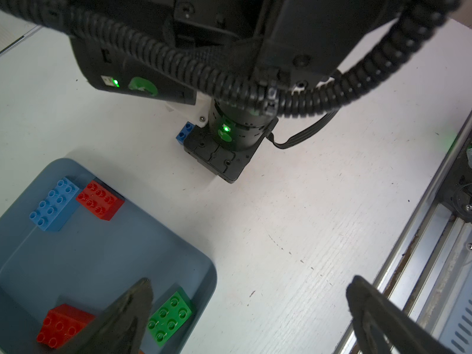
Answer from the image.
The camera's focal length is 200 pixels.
A box must be placed so both the light blue brick at x=53, y=203 and the green brick at x=170, y=316 are to its right in the image. Which one should it sit just beside, the green brick at x=170, y=316 or the light blue brick at x=53, y=203?
the light blue brick
A person faces the camera. To push the light blue brick at x=53, y=203 toward the green brick at x=170, y=316, which way should they slide it, their right or left?
left
